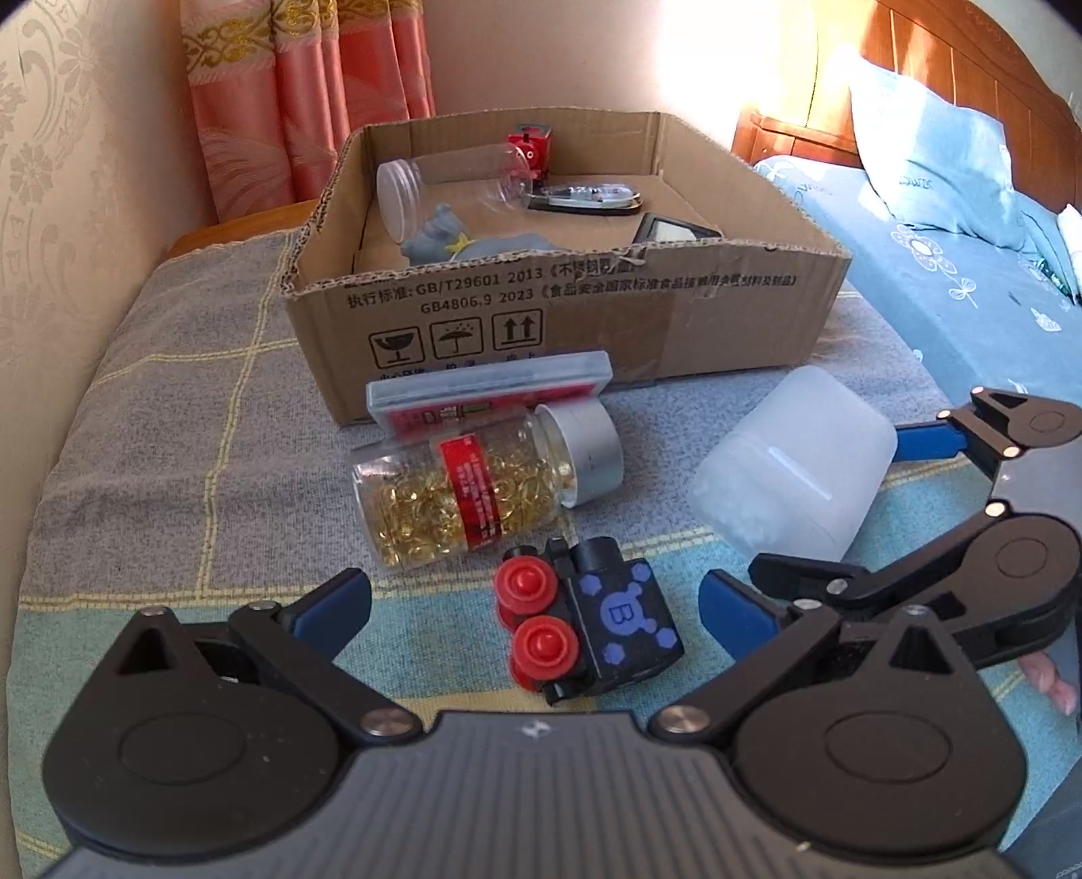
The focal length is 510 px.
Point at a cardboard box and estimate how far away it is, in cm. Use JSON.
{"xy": [749, 300], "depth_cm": 20.2}
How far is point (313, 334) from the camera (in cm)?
17.2
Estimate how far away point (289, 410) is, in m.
0.225
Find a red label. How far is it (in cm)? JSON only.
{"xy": [464, 459], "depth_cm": 15.7}
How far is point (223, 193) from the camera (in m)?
0.410
